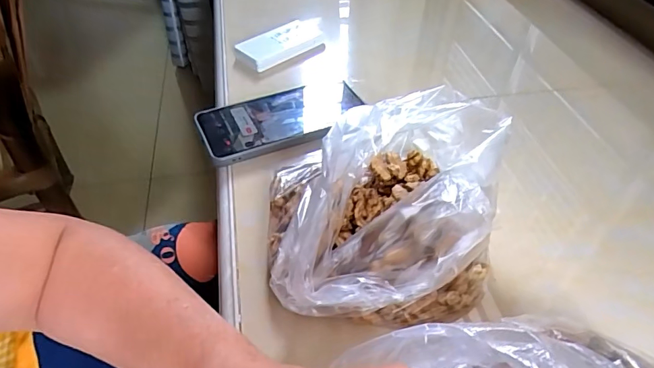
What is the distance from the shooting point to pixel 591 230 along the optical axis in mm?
348

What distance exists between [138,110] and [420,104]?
1.445 meters

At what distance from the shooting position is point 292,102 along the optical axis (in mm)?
440

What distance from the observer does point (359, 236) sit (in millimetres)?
281

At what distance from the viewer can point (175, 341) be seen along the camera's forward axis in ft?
0.727

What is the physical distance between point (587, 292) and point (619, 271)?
34mm

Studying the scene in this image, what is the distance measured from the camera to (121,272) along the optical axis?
268 millimetres

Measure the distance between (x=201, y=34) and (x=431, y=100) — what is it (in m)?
0.841

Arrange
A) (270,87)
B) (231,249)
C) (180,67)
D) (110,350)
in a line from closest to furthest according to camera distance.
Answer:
1. (110,350)
2. (231,249)
3. (270,87)
4. (180,67)

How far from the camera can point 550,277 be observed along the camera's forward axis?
319 millimetres

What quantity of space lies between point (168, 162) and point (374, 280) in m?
1.371

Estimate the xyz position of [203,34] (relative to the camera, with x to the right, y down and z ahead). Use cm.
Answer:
(-28.6, -34.7, 101.1)

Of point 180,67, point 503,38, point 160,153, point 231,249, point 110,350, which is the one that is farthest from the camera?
point 160,153

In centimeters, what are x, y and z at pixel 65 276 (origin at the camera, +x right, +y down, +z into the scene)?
(-16.1, 5.7, 26.9)

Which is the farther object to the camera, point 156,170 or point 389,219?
point 156,170

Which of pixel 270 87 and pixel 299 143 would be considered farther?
pixel 270 87

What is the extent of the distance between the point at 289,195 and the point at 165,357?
0.466 ft

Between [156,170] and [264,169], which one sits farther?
[156,170]

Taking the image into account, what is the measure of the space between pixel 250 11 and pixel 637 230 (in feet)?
3.004

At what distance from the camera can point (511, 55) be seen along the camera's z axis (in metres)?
0.977

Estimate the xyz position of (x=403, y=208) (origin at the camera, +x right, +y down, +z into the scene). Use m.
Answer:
(0.048, 0.016, 0.276)

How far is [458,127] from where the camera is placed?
335 millimetres

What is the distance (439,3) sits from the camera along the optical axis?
1.134m
